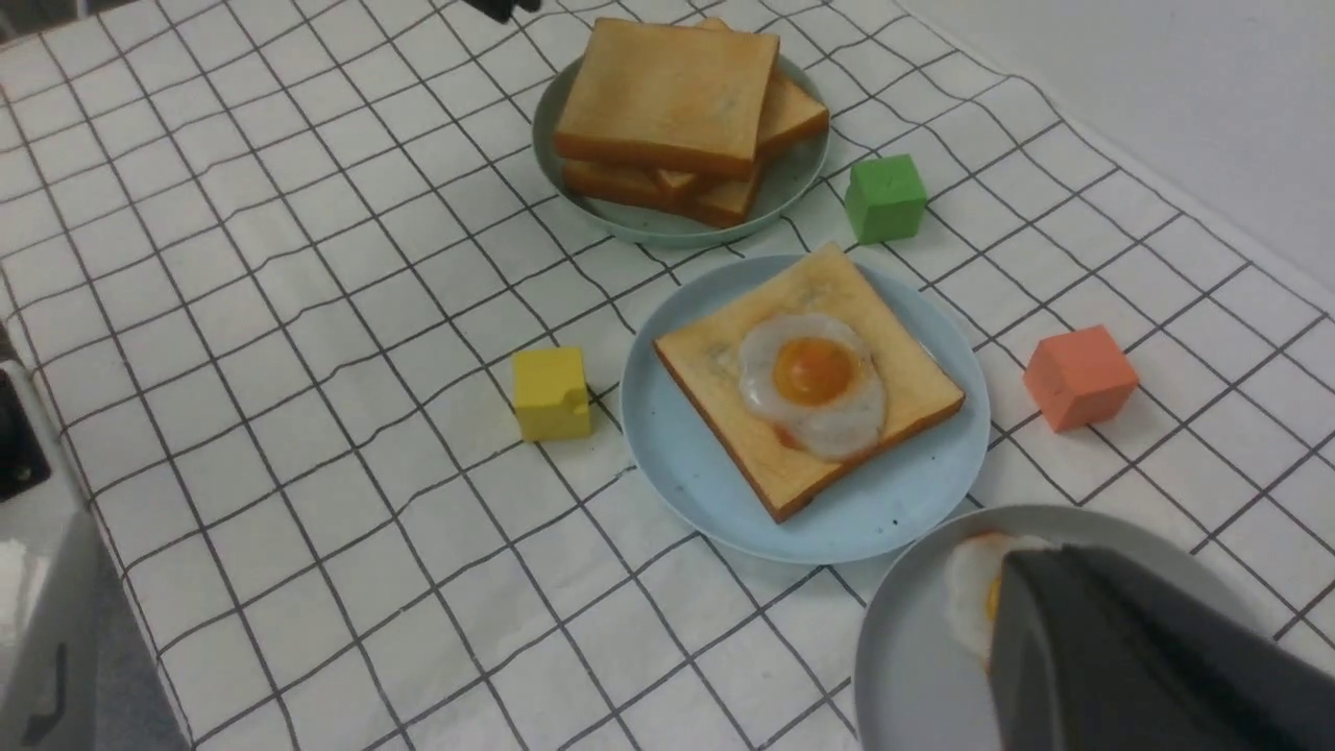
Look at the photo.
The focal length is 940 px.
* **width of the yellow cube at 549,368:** 3.5cm
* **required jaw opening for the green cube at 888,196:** 4.7cm
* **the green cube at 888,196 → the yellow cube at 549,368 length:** 21.8cm
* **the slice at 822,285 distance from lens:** 50.9cm
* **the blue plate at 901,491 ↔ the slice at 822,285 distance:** 11.9cm
